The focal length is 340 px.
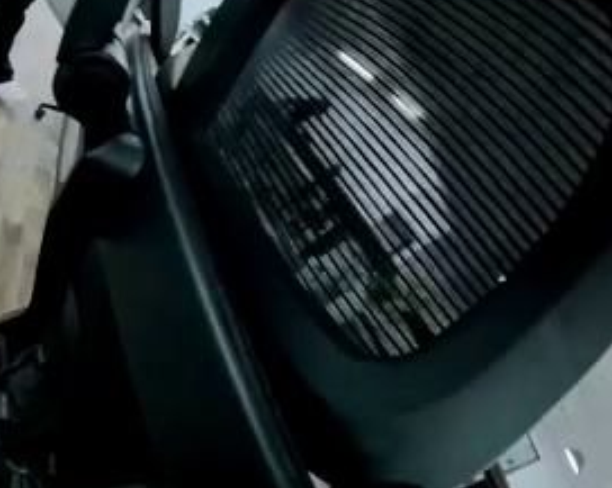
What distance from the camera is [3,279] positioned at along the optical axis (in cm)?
90.1

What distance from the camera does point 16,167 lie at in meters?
1.27

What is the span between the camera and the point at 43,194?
133.4cm

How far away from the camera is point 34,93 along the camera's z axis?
175.4cm
